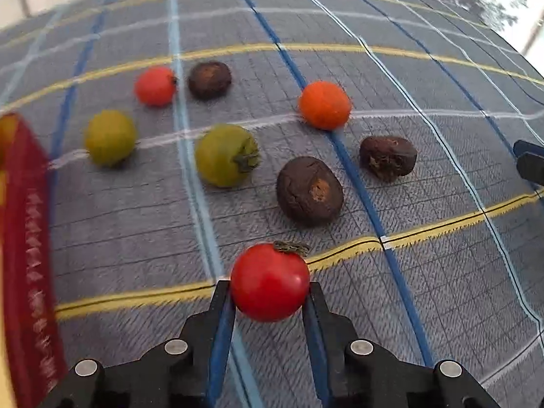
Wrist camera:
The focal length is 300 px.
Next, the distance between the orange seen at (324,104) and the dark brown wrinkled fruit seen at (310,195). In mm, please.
I get 76 mm.
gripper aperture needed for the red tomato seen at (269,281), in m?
About 0.030 m.
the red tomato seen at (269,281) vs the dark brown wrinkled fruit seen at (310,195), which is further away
It's the dark brown wrinkled fruit.
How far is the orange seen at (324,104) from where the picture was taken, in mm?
Around 193 mm.
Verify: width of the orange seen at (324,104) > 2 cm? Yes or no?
yes
